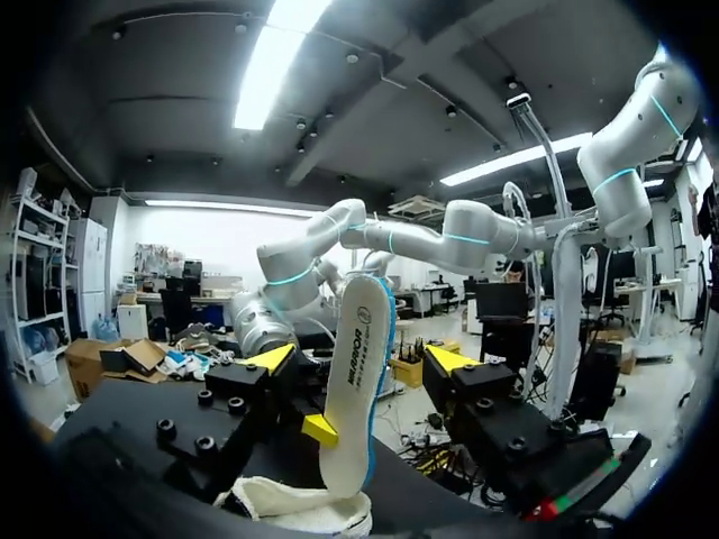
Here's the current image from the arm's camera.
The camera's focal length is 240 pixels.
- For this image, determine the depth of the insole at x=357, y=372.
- 17.3 cm.
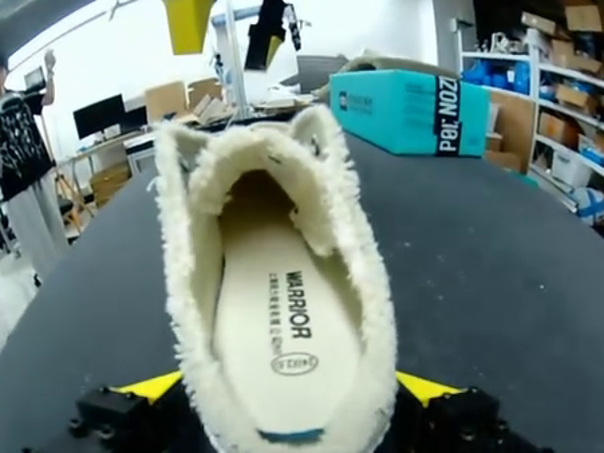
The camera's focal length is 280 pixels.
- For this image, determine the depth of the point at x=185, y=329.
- 8.0 cm.
